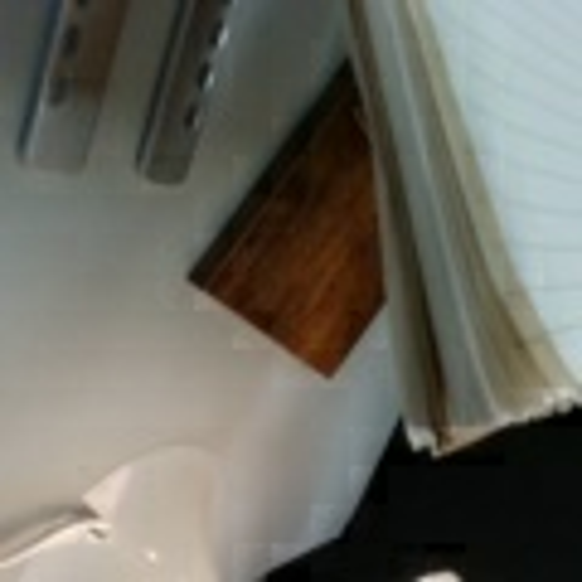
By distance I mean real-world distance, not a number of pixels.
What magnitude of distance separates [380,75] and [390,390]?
47.7cm

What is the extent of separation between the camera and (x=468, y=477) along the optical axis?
67.5 centimetres

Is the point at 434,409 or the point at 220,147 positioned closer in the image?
the point at 434,409

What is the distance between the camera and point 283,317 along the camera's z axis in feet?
1.27

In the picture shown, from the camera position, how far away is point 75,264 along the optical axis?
28.2cm

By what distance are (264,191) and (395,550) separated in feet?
1.50

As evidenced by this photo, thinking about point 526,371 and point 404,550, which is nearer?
point 526,371

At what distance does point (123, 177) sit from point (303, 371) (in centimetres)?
21.2

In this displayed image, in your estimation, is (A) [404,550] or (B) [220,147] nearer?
(B) [220,147]

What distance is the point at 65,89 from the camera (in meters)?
0.24

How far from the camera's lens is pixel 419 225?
11.1cm

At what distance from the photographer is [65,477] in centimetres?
33.7

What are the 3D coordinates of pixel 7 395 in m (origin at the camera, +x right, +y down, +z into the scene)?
(-0.119, 0.032, 0.288)

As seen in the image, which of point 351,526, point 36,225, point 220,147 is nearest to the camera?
point 36,225

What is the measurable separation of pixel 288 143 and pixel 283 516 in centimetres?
30.9

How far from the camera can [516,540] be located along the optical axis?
0.65 meters

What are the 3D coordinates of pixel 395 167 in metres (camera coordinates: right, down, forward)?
(0.012, -0.023, 0.113)

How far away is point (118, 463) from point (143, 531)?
43 mm

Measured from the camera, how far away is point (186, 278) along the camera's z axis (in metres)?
0.33

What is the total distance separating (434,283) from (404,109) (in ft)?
0.09

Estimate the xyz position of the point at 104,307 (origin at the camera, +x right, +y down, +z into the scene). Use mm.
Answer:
(-87, -3, 305)

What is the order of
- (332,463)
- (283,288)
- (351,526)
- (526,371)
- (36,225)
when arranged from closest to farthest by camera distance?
(526,371)
(36,225)
(283,288)
(332,463)
(351,526)

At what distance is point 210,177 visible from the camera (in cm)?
30.9
